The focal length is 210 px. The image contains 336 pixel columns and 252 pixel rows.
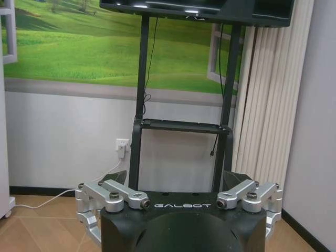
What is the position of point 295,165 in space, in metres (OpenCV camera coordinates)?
(0.819, 0.238, 1.289)

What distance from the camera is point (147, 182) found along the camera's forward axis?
4.711 feet

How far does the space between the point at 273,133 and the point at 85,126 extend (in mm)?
1198

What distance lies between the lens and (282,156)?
130.6 cm

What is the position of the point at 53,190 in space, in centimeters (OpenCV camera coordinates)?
(-76.7, 43.0, 139.2)

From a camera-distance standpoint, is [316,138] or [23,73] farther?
[23,73]

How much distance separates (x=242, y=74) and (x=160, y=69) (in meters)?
0.507

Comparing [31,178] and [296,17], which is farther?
[31,178]

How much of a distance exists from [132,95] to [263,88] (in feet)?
2.651

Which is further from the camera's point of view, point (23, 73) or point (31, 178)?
point (31, 178)

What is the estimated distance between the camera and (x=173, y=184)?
4.775ft

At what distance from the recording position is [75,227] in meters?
1.117

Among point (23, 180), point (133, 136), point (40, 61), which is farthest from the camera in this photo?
point (23, 180)

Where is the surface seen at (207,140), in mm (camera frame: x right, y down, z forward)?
(284, 86, 1410)

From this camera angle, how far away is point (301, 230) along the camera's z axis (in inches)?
47.65

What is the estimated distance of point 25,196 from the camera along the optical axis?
136.4 centimetres

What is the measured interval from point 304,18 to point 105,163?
4.914 feet

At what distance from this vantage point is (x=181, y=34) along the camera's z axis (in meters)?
1.263

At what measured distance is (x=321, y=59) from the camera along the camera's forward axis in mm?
1129

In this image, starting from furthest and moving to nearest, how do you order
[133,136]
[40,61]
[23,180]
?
1. [23,180]
2. [40,61]
3. [133,136]

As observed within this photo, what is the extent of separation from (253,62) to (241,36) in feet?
0.614

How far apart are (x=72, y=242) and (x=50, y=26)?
1210 millimetres

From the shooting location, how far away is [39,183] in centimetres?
138.7
